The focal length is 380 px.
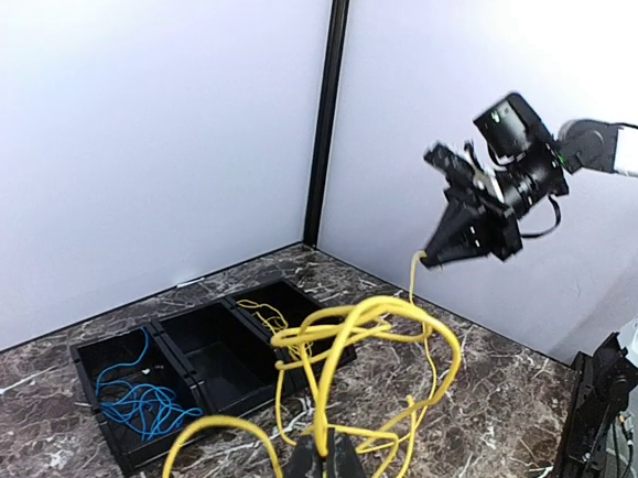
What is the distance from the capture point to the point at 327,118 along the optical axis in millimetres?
904

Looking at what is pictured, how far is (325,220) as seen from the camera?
1.01 meters

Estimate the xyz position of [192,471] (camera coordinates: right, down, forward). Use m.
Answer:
(-0.143, 0.262, 0.354)

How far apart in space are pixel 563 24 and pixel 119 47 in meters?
0.77

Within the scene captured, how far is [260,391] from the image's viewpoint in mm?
435

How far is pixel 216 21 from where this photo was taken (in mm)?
597

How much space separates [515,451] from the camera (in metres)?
0.41

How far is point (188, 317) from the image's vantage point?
1.685ft

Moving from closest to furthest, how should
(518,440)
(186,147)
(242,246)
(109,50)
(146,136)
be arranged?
1. (518,440)
2. (109,50)
3. (146,136)
4. (186,147)
5. (242,246)

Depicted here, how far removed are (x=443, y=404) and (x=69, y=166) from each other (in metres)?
0.67

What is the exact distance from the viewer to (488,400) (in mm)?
508

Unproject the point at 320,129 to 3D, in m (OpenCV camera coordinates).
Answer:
(0.003, -0.272, 0.916)

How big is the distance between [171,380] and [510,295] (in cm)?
65.7

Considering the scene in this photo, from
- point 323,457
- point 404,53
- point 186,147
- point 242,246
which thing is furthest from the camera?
point 242,246

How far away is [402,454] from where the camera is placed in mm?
412

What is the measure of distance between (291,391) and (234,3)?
0.67 meters

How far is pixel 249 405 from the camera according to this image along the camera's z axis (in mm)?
420

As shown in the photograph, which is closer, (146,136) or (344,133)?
(146,136)

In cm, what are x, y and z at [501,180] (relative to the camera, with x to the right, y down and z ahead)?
(20.6, -6.7, 38.9)

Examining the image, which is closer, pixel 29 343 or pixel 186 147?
pixel 29 343

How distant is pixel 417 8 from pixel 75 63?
67.0cm

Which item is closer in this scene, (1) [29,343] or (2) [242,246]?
(1) [29,343]

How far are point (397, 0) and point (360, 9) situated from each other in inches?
3.91
